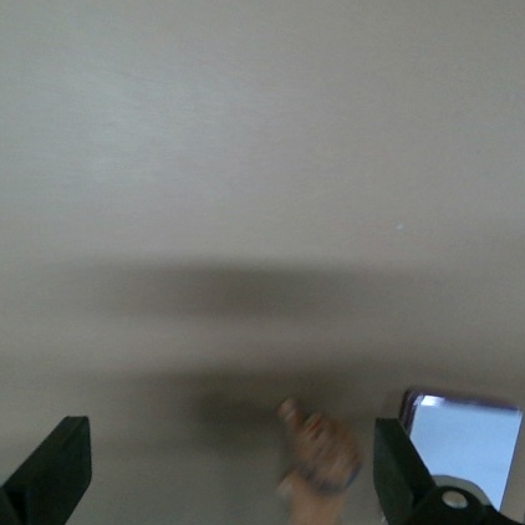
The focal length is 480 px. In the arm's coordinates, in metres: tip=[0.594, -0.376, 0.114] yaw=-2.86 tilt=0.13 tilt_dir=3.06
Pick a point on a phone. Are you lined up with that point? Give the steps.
Phone: at (463, 434)
Where the gripper would land: (221, 325)
Offset right in the image ≈ 0.147 m
Offset up in the image ≈ -0.075 m
Image right, in the arm's axes = (cos(yaw), sin(yaw)) = (cos(-2.86), sin(-2.86)) = (-0.961, -0.278)
Image up, in the arm's axes = (-sin(yaw), cos(yaw)) = (0.278, -0.961)
Move = offset right · image right + offset up · image up = 0.147 · (-0.961, -0.278) + (-0.075) · (0.278, -0.961) = (-0.162, 0.031) m
Goal = tip + move = (0.594, -0.376) + (-0.162, 0.031) = (0.432, -0.345) m
Length of the move = √((-0.162)² + 0.031²) = 0.165 m
Lined up (within 0.02 m)? 0.165 ≥ 0.02, so no
